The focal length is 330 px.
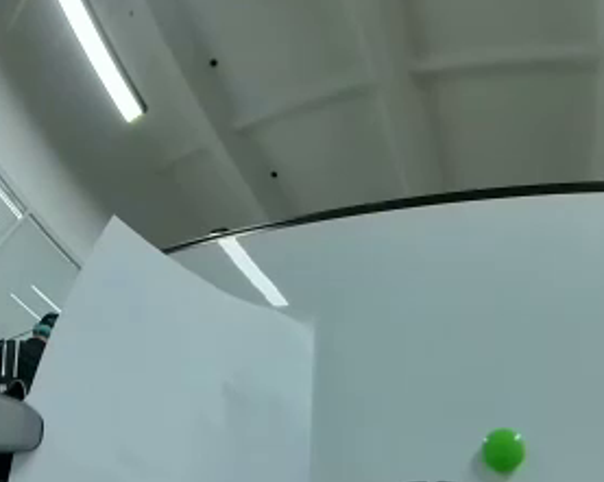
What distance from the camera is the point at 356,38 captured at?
91.04 inches

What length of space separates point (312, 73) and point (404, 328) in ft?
8.93

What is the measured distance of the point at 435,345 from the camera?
257mm

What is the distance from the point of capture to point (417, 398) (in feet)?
0.74

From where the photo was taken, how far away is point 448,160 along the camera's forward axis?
258.0 centimetres

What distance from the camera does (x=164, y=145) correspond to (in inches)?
135.48

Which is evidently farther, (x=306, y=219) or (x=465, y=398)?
(x=306, y=219)

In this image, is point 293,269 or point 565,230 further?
point 293,269

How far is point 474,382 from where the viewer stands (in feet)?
0.69

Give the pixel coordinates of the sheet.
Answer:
(164,398)

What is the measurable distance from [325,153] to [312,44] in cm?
91.5

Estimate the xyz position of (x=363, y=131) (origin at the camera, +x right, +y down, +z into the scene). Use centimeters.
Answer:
(46.4, -91.5, 276.5)

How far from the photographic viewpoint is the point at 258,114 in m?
3.07

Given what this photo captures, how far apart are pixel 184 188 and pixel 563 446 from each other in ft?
12.91

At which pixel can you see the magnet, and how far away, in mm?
(504, 452), 157 mm

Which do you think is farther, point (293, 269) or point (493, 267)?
point (293, 269)

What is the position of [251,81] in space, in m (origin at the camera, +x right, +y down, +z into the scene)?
(-0.468, -1.330, 2.896)

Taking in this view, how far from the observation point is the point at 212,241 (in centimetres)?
70.6

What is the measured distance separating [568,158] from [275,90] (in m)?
2.40
